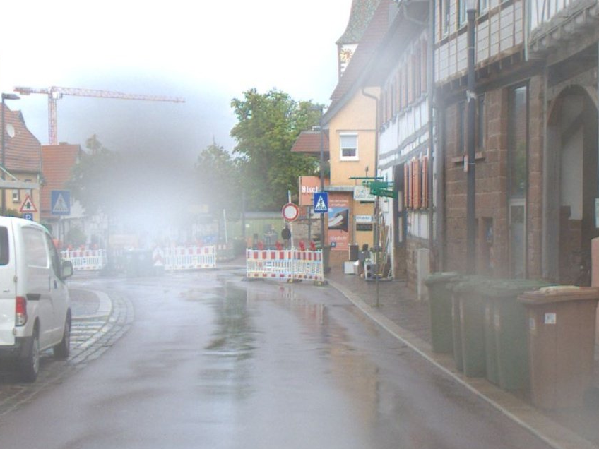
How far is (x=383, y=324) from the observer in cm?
2153

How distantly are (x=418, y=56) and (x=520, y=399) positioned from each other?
1946cm

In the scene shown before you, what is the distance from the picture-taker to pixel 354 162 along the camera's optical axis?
169 ft

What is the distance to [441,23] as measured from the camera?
1038 inches

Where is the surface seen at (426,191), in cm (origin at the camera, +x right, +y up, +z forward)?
(315, 78, 2842)

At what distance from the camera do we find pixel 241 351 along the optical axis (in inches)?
1535

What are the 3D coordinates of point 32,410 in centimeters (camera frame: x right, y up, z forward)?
(-254, -168, 1078)

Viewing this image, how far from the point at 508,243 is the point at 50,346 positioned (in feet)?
35.2

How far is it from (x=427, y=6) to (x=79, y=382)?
16976mm

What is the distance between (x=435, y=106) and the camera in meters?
26.8

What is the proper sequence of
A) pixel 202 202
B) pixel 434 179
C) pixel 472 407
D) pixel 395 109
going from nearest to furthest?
pixel 472 407 < pixel 434 179 < pixel 395 109 < pixel 202 202

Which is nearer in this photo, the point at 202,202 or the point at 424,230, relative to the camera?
the point at 424,230

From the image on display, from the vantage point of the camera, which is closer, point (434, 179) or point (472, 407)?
point (472, 407)

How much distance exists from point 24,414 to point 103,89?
24.9 m

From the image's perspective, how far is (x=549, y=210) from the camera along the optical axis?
19.8 metres

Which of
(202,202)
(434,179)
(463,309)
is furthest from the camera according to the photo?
(202,202)

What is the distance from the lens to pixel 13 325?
12.6m

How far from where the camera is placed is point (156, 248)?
146ft

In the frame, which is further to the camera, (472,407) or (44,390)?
(44,390)

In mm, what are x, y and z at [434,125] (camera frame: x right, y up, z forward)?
(3250, 2275, 27510)

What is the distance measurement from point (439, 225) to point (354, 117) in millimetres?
24662

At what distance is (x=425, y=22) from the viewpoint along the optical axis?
28638 mm

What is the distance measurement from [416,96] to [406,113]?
2.27 metres
